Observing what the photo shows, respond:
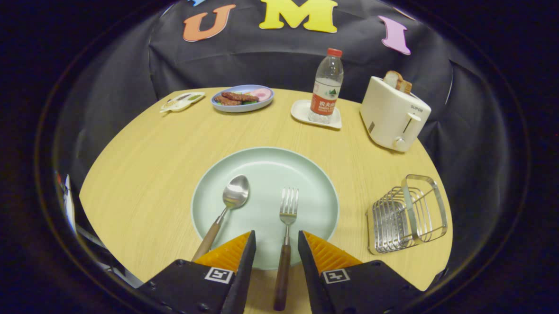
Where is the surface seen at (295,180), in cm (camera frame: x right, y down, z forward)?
(2.4, 4.1, 23.4)

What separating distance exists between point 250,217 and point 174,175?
0.567 feet

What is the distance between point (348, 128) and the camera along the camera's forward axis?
1.250ft

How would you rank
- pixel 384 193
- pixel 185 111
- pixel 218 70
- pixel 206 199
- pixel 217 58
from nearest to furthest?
pixel 206 199
pixel 384 193
pixel 185 111
pixel 217 58
pixel 218 70

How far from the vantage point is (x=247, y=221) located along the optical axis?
7.13 inches

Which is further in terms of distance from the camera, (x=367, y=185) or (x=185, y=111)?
(x=185, y=111)

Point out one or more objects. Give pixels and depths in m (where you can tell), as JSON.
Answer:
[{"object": "small flat packet", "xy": [181, 102], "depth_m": 0.450}, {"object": "round light-wood table", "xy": [148, 158]}, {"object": "pale green round ceramic plate", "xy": [305, 169], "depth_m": 0.241}, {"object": "steel fork", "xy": [284, 238], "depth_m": 0.157}, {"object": "small white square dish", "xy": [300, 110], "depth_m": 0.425}, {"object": "light wooden handle", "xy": [208, 239], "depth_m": 0.131}]

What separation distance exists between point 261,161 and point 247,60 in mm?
618

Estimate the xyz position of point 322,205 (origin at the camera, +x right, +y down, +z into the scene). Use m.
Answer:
(0.060, 0.077, 0.199)

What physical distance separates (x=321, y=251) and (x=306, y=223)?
0.09m

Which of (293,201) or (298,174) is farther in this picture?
(298,174)

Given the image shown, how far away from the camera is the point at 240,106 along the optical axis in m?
0.38

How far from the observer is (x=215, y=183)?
21.6 centimetres

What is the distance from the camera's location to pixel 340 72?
0.26 metres

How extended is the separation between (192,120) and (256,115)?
0.633ft

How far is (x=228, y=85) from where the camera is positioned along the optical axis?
2.188ft

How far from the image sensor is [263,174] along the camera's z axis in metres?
0.24

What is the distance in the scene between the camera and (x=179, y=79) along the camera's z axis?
24.68 inches
